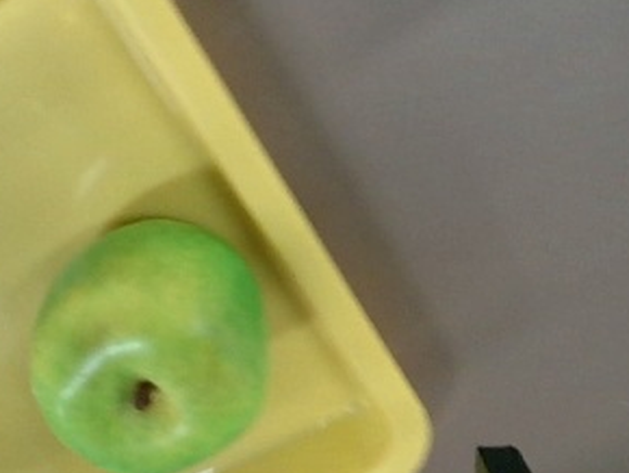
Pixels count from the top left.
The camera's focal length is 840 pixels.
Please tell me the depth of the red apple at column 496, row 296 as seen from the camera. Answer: not found
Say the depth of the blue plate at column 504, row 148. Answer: not in view
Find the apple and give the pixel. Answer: column 148, row 348
